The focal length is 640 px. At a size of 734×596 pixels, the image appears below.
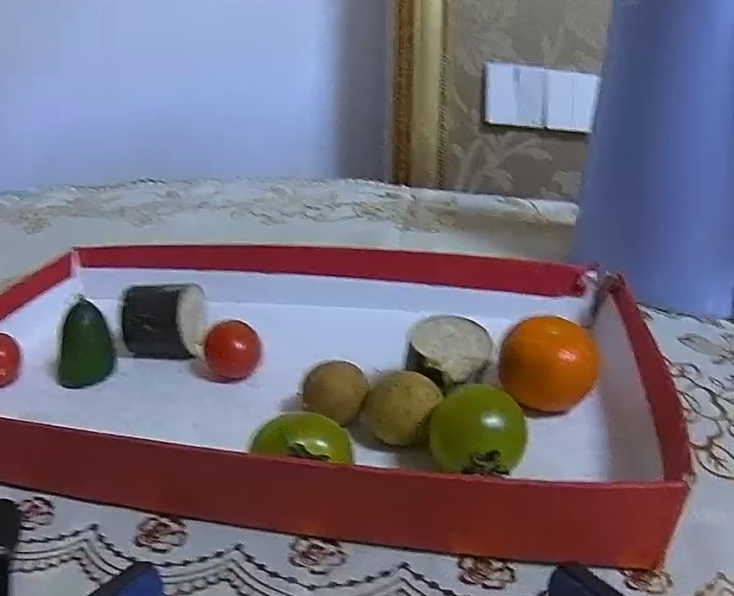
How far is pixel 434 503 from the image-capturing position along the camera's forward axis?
6.98 inches

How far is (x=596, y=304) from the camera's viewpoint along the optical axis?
33.8cm

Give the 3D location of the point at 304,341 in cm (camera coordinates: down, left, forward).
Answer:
(2.1, 3.1, 32.1)

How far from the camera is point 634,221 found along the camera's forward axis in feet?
1.289

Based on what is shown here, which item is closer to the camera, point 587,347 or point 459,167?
point 587,347

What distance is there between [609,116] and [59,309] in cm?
37.0

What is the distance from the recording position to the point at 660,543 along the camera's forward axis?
0.173 m

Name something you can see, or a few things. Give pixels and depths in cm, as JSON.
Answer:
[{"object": "red tray", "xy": [276, 484], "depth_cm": 18.4}]

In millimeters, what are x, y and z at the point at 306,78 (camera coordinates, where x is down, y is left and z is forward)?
(-346, 92, 967)

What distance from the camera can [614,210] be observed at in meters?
0.407

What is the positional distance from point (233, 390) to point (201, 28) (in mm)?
828

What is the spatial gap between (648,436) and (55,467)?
21.6 centimetres

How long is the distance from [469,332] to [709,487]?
0.381ft

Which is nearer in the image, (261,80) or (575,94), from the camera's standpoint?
(575,94)

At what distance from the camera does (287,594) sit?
17.2 centimetres

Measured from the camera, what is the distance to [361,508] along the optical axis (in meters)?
0.183

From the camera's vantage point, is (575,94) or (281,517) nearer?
(281,517)

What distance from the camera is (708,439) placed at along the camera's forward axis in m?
0.248
